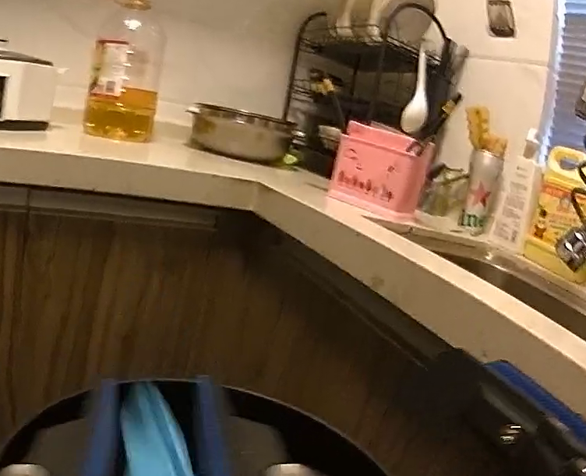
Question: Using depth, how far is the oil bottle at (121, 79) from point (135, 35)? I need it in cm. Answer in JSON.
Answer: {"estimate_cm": 10.0}

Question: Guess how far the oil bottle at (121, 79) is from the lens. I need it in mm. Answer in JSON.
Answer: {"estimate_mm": 888}

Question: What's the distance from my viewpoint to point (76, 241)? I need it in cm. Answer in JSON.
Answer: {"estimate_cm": 63.2}

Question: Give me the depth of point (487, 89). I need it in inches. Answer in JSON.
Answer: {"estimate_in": 40.6}

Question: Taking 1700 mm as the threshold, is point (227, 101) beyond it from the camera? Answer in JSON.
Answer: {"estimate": false}

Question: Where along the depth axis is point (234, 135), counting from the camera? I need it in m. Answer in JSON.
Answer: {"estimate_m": 1.050}

